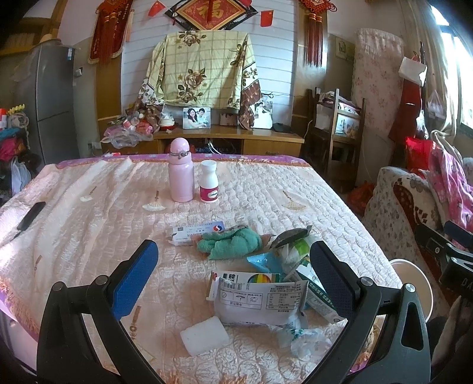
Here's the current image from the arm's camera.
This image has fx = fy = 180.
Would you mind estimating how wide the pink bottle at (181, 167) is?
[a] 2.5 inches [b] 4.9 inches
a
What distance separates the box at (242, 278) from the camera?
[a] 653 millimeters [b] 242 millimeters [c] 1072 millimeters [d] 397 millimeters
b
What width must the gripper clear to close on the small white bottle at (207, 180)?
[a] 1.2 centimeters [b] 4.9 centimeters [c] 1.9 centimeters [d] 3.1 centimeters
b
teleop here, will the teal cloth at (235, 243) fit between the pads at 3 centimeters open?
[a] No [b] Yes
a
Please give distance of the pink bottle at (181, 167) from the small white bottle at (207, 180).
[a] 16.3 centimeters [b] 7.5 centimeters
b
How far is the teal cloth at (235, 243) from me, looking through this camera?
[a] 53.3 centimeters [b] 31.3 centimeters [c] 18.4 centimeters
b
